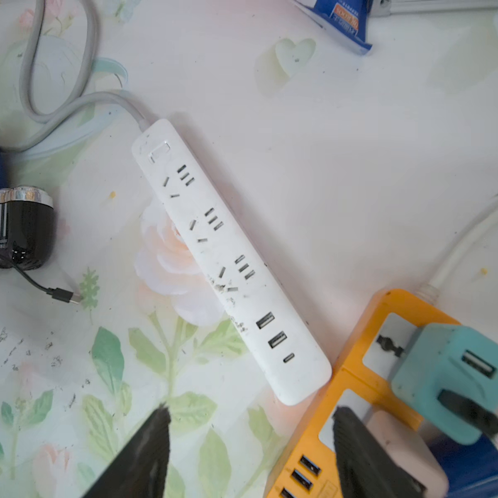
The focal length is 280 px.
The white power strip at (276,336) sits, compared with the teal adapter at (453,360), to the left in the photo.
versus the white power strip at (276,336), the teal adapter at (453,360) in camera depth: closer
